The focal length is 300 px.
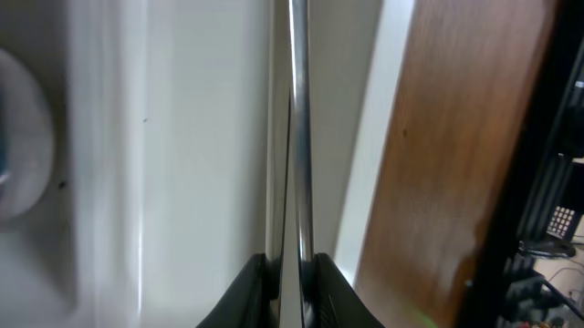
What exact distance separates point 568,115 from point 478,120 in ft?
0.308

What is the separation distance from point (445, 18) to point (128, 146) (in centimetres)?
20.1

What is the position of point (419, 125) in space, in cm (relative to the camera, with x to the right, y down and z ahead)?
(8.8, -2.8, 20.6)

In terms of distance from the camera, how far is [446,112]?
0.700 feet

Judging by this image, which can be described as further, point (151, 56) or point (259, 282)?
point (151, 56)

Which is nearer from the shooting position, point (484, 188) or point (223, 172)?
point (223, 172)

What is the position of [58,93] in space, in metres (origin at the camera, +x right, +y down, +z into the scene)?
(-0.091, -0.028, 0.113)

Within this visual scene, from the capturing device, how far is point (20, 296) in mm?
128

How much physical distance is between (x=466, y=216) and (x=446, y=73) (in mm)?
132

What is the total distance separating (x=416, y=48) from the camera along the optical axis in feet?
0.613

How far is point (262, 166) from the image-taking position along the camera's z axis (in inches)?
6.26

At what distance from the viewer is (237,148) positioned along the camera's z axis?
15.1 centimetres

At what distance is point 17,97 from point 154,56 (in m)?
0.050

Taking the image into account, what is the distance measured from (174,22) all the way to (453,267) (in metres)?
0.293

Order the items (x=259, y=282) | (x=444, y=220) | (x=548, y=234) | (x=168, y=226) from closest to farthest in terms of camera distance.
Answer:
(x=259, y=282)
(x=168, y=226)
(x=444, y=220)
(x=548, y=234)

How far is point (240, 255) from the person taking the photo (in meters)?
0.168

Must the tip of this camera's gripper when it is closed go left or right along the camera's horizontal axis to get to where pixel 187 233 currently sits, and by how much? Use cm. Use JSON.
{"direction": "left", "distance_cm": 5.4}

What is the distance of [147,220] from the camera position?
0.143 metres

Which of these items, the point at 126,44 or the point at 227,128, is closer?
the point at 126,44

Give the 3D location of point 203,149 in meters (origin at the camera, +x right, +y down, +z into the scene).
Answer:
(-0.044, -0.007, 0.145)

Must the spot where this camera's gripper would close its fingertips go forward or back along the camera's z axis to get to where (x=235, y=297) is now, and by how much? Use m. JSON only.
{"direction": "back", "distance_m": 0.030}

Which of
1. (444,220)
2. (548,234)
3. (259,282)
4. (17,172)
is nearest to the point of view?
(259,282)

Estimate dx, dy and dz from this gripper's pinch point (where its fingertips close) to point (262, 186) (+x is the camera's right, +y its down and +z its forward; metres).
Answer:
(-0.016, -0.022, 0.068)

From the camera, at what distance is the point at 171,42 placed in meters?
0.127

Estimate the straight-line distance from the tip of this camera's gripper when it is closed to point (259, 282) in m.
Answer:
0.023

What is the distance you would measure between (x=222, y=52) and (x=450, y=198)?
21.0 centimetres

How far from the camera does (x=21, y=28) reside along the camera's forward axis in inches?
4.04
